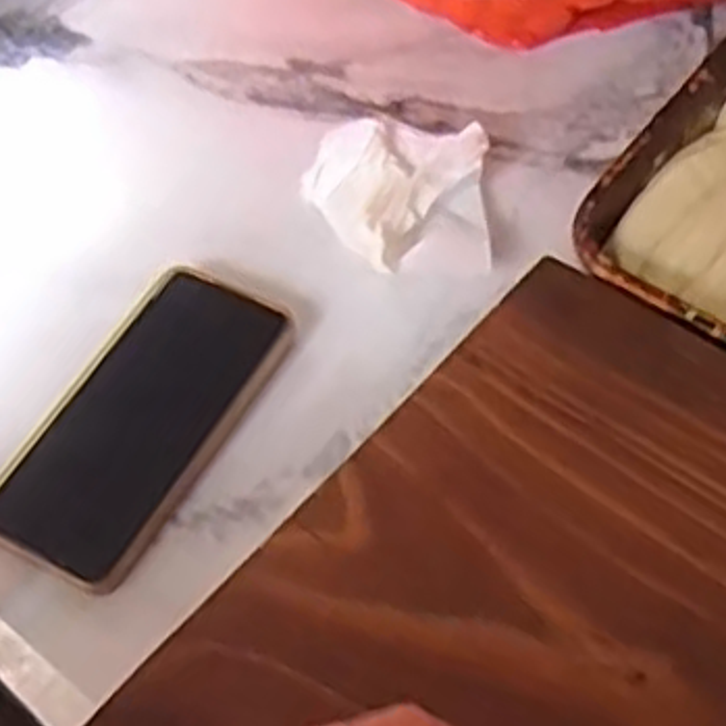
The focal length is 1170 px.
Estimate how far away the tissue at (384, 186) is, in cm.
60.7
